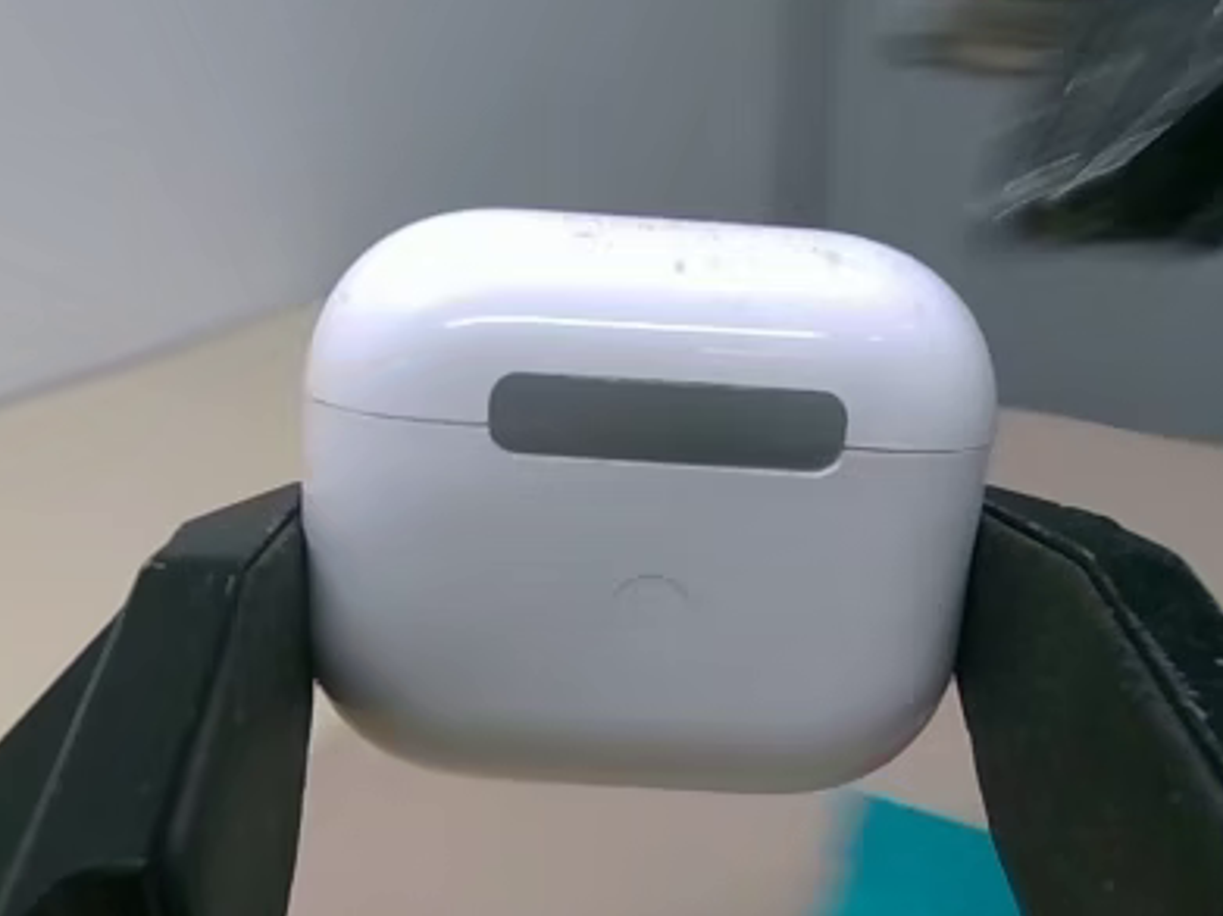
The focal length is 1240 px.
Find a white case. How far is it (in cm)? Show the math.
Position in the image: (614, 554)
Edges: (307, 480), (975, 522)
Size in the image = sqrt((975 - 307)^2 + (522 - 480)^2) = 669 px
Physical size: about 4.7 cm
Depth = focal length * physical size / size in the image = 1240 * 4.7 / 669 = 8.7 cm
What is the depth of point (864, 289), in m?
0.083
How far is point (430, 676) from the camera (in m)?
0.086
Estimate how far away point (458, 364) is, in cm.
8.3
